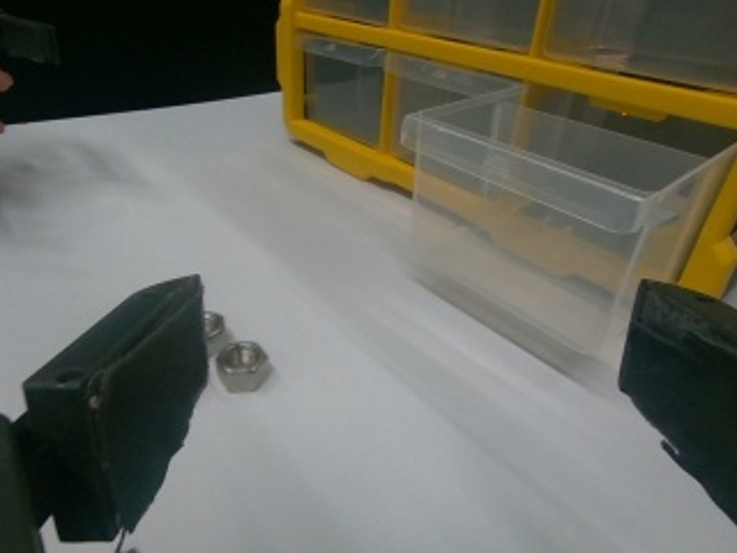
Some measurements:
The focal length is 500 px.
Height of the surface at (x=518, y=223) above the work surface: 0.070 meters
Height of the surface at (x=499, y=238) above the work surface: 0.059 meters
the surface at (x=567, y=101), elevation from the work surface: 0.100 meters
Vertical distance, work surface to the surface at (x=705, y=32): 0.143 meters
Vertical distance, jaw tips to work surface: 0.100 meters
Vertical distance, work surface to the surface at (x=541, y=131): 0.089 meters
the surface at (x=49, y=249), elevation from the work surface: 0.000 meters
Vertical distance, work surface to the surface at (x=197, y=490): 0.000 meters
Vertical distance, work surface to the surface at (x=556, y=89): 0.105 meters
